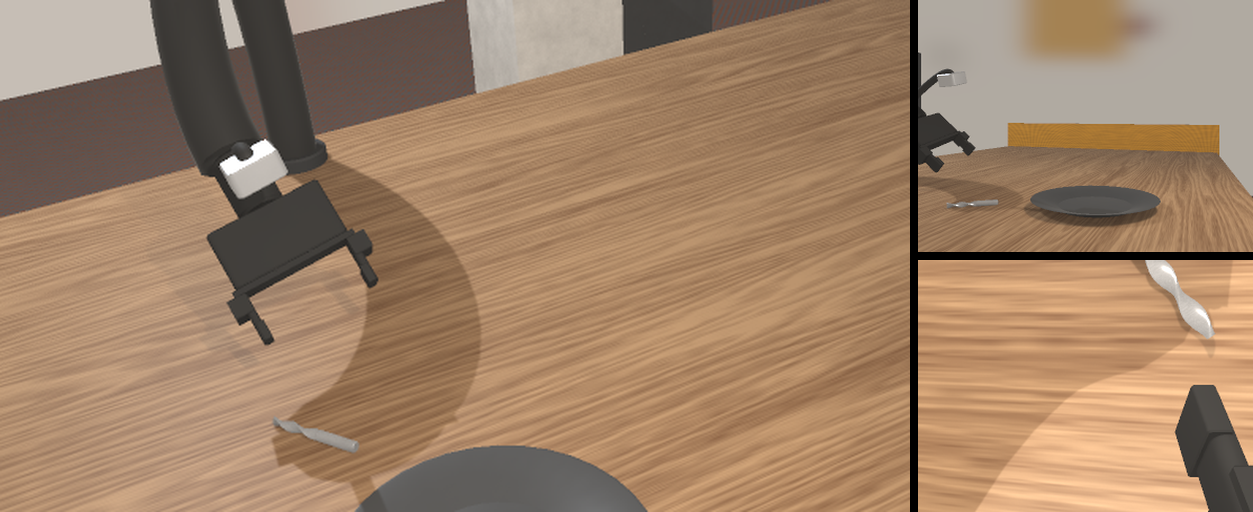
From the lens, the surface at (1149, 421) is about 0.223 meters away.
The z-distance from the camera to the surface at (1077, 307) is 0.224 meters.
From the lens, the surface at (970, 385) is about 0.231 meters away.
